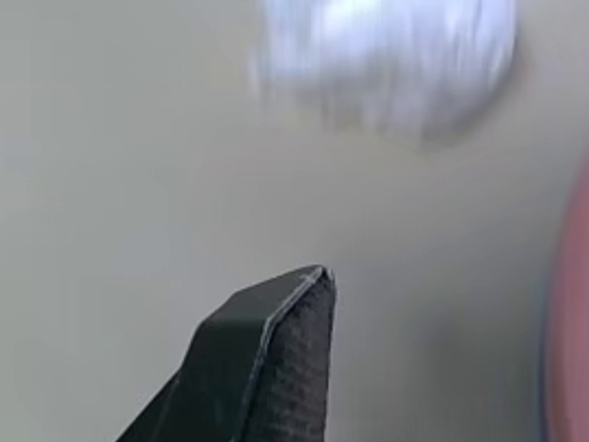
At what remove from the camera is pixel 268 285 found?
93 millimetres

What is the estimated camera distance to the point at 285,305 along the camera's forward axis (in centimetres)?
8.4

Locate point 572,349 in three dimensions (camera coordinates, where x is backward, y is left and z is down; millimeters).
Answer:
(-122, -41, 19)

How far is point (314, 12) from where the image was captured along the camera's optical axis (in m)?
0.16

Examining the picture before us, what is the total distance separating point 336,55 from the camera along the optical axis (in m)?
0.16

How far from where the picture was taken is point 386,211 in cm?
16.1

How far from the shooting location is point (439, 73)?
16.2 cm

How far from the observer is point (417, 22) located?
0.512 ft

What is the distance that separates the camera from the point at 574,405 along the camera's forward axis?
0.385 ft

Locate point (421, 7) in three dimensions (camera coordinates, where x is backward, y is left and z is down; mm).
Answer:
(-157, -23, -39)

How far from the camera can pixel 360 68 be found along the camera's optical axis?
15.9 cm
